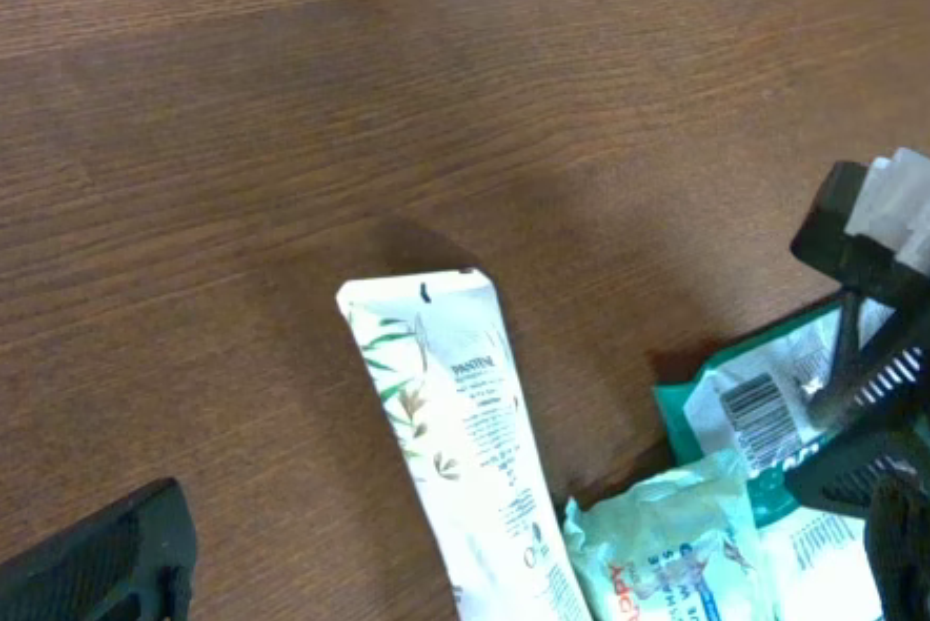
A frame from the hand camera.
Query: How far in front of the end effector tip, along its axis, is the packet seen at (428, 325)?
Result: 14.1 cm
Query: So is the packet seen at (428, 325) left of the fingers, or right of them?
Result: Left
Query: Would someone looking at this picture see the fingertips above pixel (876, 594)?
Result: Yes
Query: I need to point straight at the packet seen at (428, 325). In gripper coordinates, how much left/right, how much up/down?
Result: Left: 3.8 cm / down: 5.3 cm
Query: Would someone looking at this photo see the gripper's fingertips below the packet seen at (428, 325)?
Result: Yes
